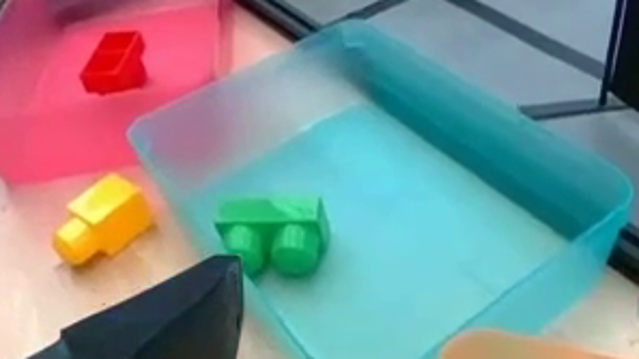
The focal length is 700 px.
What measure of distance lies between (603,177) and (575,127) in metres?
1.454

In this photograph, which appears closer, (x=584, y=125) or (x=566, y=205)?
(x=566, y=205)

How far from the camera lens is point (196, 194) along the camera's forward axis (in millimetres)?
485

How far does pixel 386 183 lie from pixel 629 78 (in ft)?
4.758

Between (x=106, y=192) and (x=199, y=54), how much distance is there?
202mm

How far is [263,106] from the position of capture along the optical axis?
1.608 feet

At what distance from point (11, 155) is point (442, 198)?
301 millimetres

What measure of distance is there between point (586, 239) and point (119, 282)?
0.279 meters

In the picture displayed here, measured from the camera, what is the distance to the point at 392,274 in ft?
1.333

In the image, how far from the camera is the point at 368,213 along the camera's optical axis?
446 millimetres

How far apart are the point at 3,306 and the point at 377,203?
238mm

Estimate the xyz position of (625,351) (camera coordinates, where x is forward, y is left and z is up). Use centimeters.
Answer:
(34.5, -15.7, -8.8)

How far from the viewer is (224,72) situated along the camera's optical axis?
1.790 feet

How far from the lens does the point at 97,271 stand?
17.81 inches

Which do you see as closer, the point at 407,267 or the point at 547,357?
the point at 547,357

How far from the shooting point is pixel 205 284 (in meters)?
0.094

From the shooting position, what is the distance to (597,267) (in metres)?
0.361

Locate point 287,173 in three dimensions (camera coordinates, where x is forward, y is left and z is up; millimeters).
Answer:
(488, 21, 5)

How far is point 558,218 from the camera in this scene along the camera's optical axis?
39.9cm

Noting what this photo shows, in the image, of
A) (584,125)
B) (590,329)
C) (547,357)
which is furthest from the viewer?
(584,125)

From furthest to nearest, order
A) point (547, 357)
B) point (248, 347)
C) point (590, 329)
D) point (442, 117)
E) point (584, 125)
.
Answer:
point (584, 125), point (442, 117), point (248, 347), point (590, 329), point (547, 357)

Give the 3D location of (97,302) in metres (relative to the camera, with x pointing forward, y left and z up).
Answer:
(0.434, 0.131, -0.073)

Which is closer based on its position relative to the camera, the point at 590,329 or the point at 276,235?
the point at 590,329
